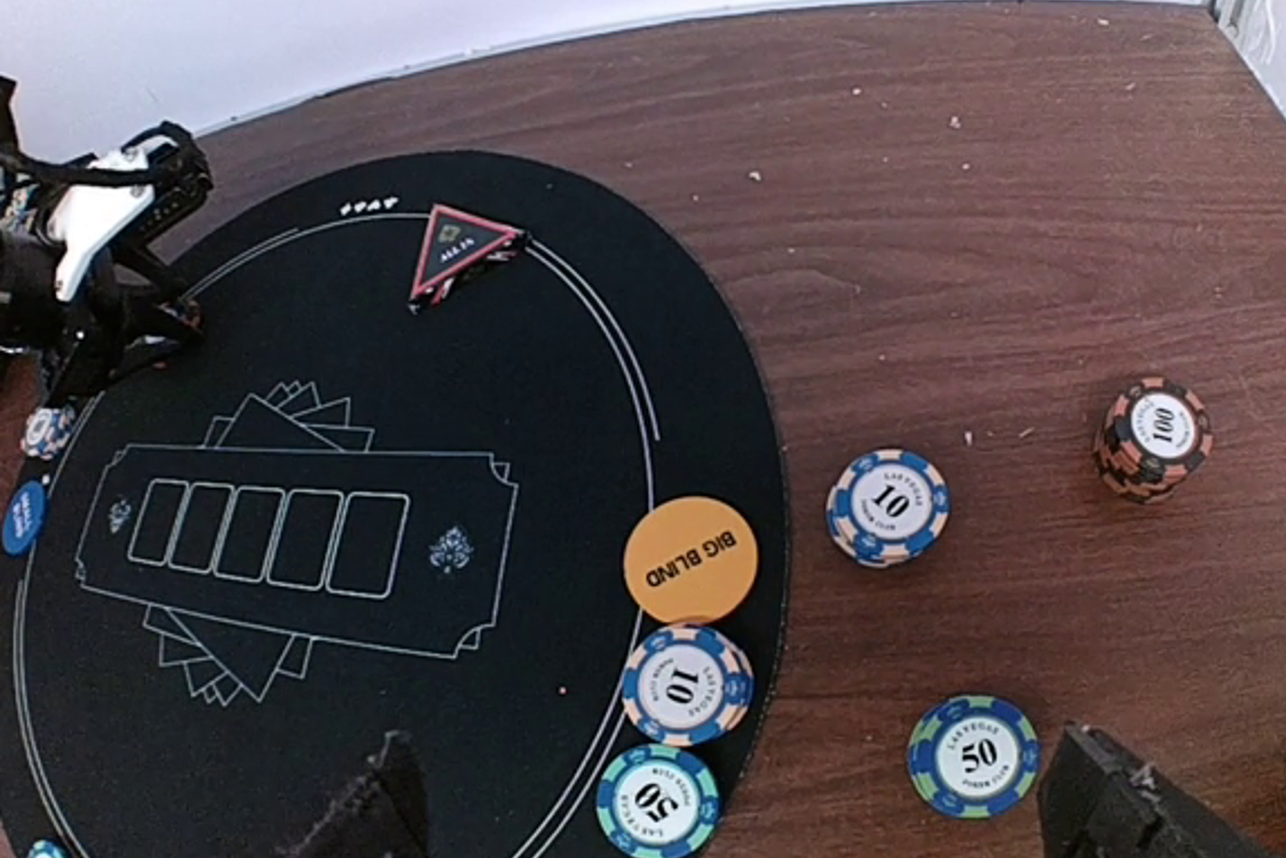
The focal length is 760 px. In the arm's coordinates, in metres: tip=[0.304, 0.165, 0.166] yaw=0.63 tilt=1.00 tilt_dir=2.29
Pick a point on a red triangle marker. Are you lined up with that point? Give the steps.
Red triangle marker: at (461, 241)
Going straight down, the gripper lands at: (810, 808)
Offset right in the picture ~ -0.155 m
Offset up in the picture ~ 0.252 m
Picture right, in the arm's axes = (cos(yaw), sin(yaw)) = (cos(0.63), sin(0.63)) = (0.808, 0.589)
Picture up, in the arm's axes = (-sin(yaw), cos(yaw)) = (-0.589, 0.808)
Move = offset right * picture right + offset up * picture up = -0.155 * (0.808, 0.589) + 0.252 * (-0.589, 0.808) = (-0.274, 0.112) m
New position = tip + move = (0.304, 0.165) + (-0.274, 0.112) = (0.030, 0.277) m
Distance to move = sqrt((-0.274)**2 + 0.112**2) = 0.296 m
Lined up (within 0.02 m)? 0.296 >= 0.02, so no
